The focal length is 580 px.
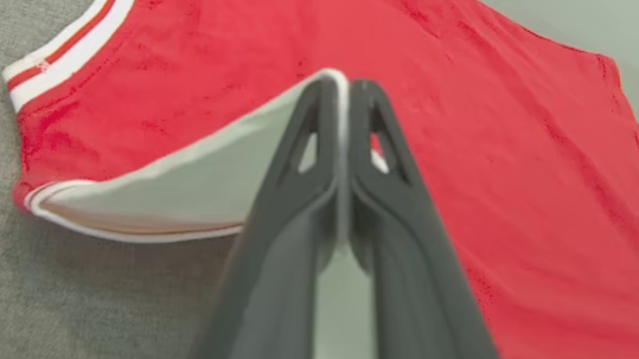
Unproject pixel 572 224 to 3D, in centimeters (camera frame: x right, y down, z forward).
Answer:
(14.4, 2.5, 33.7)

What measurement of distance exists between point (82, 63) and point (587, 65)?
1.400 ft

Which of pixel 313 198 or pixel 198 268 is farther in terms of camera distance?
pixel 198 268

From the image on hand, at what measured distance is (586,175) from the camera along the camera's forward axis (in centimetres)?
37.7

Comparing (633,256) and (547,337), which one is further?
(633,256)

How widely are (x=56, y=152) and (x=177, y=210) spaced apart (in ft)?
0.210

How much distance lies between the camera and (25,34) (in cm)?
21.7

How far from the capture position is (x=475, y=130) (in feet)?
1.092

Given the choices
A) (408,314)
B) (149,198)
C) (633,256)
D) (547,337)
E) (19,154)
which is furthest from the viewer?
(633,256)

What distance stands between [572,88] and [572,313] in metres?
0.222

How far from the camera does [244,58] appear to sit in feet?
0.860

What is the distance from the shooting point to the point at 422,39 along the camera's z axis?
364mm

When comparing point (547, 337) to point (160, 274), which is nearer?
point (160, 274)

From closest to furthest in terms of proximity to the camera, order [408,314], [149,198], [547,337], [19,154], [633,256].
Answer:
[408,314] → [149,198] → [19,154] → [547,337] → [633,256]

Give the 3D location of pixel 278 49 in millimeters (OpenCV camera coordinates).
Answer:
(-20, -64, 278)

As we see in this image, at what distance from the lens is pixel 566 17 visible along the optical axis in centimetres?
91.2

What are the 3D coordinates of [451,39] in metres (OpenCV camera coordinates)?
(0.091, -0.096, 0.385)

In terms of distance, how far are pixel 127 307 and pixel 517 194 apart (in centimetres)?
21.4

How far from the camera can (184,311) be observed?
7.90 inches

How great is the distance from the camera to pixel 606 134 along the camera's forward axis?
0.436 m

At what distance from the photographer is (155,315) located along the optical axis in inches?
7.69

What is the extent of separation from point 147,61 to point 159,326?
0.106m

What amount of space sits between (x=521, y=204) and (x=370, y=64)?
0.112 m
